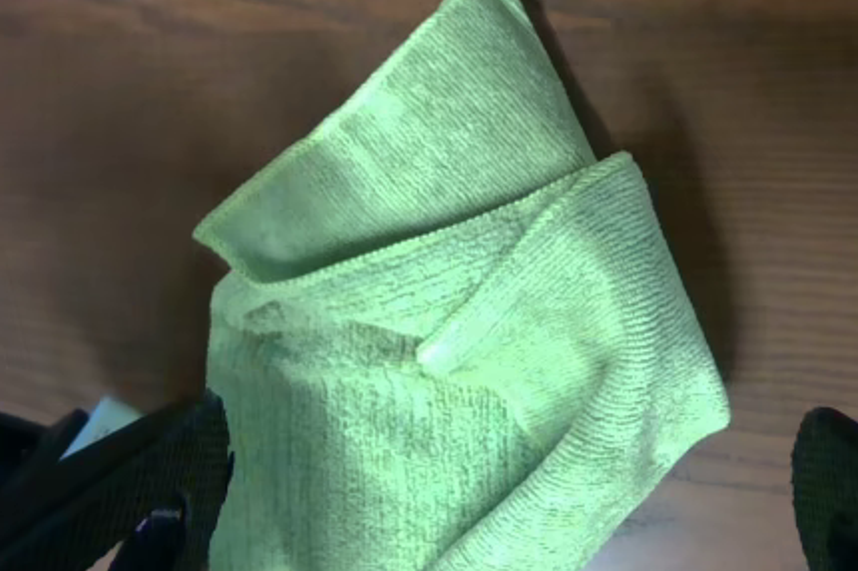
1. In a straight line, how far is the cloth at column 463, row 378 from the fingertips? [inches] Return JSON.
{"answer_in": 5.8}
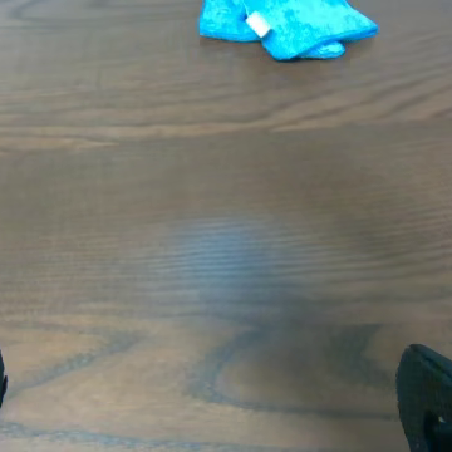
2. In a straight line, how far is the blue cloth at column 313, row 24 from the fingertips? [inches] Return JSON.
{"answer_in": 15.3}
